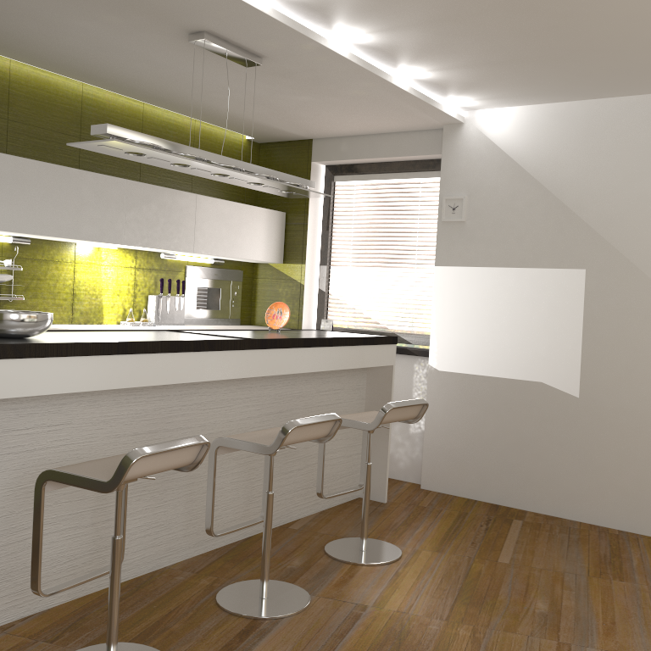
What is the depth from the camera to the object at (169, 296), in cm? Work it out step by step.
Edge pixels: (170, 279), (168, 314)
True span parallel to the image plane ≈ 25.9 cm
Apparent span = sqrt((170 - 168)^2 + (314 - 279)^2) = 35 px
Focal length ≈ 750 px
Distance = focal length * true span / apparent span = 750 * 25.9 / 35 = 555.0 cm
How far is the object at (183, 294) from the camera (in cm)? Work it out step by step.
Edge pixels: (183, 280), (181, 310)
True span parallel to the image plane ≈ 23.0 cm
Apparent span = sqrt((183 - 181)^2 + (310 - 280)^2) = 30 px
Distance = focal length * true span / apparent span = 750 * 23.0 / 30 = 575.0 cm
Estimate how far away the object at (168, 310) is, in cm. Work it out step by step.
Edge pixels: (147, 310), (184, 310)
True span parallel to the image plane ≈ 27.8 cm
Apparent span = 184 - 147 = 37 px
Distance = focal length * true span / apparent span = 750 * 27.8 / 37 = 563.5 cm
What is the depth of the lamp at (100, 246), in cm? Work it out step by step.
Edge pixels: (76, 246), (118, 245)
True span parallel to the image plane ≈ 29.3 cm
Apparent span = sqrt((118 - 76)^2 + (246 - 245)^2) = 42 px
Distance = focal length * true span / apparent span = 750 * 29.3 / 42 = 523.2 cm
